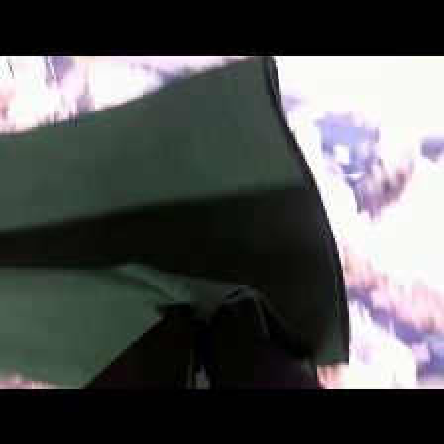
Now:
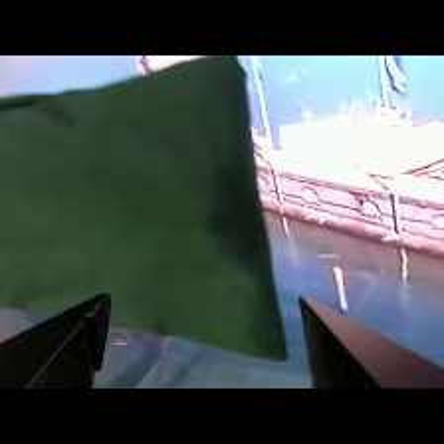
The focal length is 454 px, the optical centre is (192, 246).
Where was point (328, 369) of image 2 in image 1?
on the gripper
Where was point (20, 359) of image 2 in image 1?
on the gripper
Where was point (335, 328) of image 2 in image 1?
on the gripper
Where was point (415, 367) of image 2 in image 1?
on the gripper
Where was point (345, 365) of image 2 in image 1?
on the gripper
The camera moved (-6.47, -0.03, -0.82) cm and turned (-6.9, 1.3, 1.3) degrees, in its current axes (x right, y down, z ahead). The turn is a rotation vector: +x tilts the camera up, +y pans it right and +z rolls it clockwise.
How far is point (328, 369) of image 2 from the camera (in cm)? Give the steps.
Match in image 1: it moves with the camera, so can't triangulate
Depth by eye: about 14.0 cm
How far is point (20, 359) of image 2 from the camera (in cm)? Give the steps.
Match in image 1: it moves with the camera, so can't triangulate
Depth by eye: about 11.0 cm
